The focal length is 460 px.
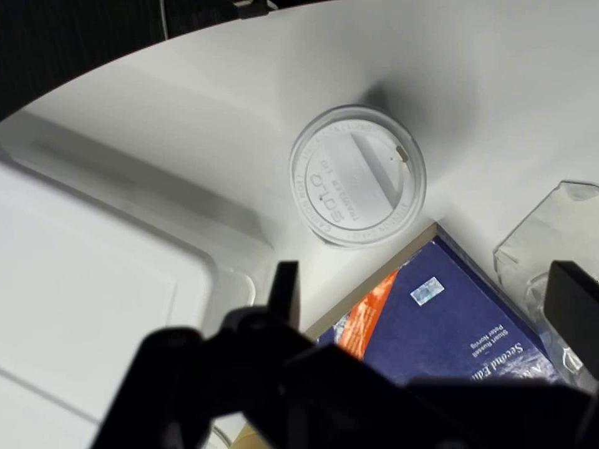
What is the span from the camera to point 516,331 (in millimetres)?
339

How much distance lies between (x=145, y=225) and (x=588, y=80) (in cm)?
35.4

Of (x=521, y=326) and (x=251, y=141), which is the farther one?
(x=251, y=141)

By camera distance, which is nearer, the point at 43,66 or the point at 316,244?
the point at 316,244

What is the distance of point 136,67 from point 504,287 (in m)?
0.384

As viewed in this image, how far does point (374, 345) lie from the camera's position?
376 mm

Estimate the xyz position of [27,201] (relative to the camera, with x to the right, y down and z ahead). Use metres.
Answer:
(-0.201, -0.017, 0.358)

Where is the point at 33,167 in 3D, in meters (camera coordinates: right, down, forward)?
(-0.268, -0.058, 0.488)

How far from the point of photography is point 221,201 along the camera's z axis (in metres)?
0.440

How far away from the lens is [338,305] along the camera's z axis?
1.388 feet

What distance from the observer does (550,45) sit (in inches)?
13.49

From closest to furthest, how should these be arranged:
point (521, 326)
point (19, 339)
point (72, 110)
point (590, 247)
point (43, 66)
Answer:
point (521, 326) → point (590, 247) → point (19, 339) → point (72, 110) → point (43, 66)

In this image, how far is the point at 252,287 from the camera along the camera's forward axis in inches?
13.13

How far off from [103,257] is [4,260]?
0.309 ft

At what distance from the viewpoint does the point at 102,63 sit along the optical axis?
1.237 meters

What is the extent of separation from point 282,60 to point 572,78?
0.772ft

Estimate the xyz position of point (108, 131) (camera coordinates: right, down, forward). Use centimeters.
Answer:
(-18.3, -8.9, 45.8)

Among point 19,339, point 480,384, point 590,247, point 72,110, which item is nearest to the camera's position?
point 480,384

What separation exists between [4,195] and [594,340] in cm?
39.1

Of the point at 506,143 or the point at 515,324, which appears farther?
the point at 506,143

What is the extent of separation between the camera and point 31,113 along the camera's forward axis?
0.479 meters

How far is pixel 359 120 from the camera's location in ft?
0.907

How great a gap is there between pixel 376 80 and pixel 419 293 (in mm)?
180
